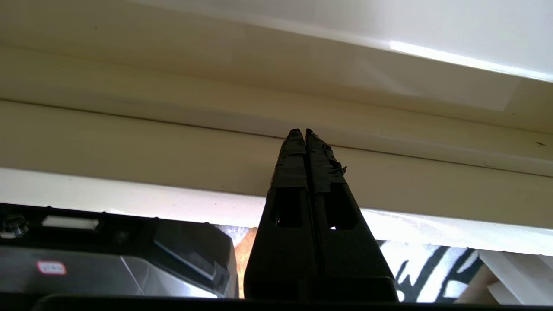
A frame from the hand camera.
Q: camera to the surface at <83, 279> distance pls
Measure in cm. Reply in plain English.
A: Relative to the camera, the surface at <83, 279> sits at a depth of 38.2 centimetres.
Q: How do the surface at <214, 268> and the surface at <140, 230> compare, which is closer to the camera? Reply in plain English.
A: Between the surface at <140, 230> and the surface at <214, 268>, the nearer to the camera turns out to be the surface at <140, 230>.
Q: How far is the surface at <162, 287> from where the picture was taken? Measure in cm. Reply in plain English.
A: The z-distance from the camera to the surface at <162, 287> is 39.7 centimetres.
Q: Estimate how far from the lens the surface at <26, 297> is. Measure in cm. Reply in plain English.
A: The picture puts the surface at <26, 297> at a depth of 39.1 centimetres.
Q: How far back from the lens is the surface at <89, 284>? Measure in cm. Reply in plain English.
A: The picture puts the surface at <89, 284> at a depth of 38.6 centimetres.
